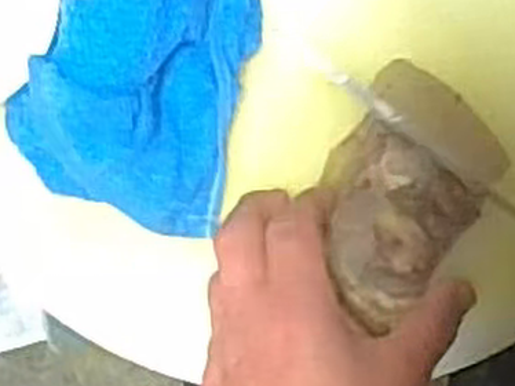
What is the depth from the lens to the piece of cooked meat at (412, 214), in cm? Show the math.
Edges: (465, 101), (341, 301)
Real span across the line of sight ~ 11.2 cm
Span in pixels = sqrt((465 - 341)**2 + (301 - 101)**2) = 235 px
Focal length ~ 1050 px
Distance from the camera = focal length * real span / span in pixels = 1050 * 11.2 / 235 = 50.0 cm
